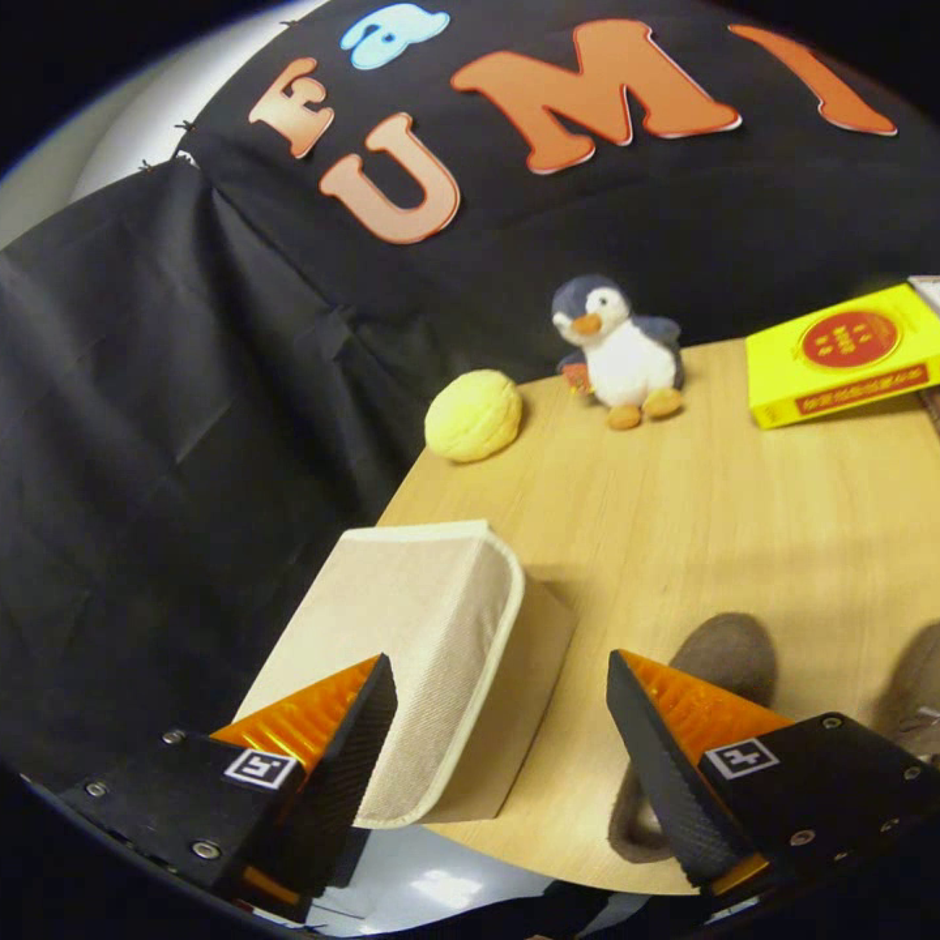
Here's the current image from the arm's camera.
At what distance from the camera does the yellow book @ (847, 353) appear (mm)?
325
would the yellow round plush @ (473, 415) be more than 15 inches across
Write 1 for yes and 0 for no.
0
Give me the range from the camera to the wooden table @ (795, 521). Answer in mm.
336
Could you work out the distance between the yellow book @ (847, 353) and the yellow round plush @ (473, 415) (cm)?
54.1
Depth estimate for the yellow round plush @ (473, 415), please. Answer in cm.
66.6
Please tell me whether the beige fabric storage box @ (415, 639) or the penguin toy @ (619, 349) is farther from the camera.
penguin toy
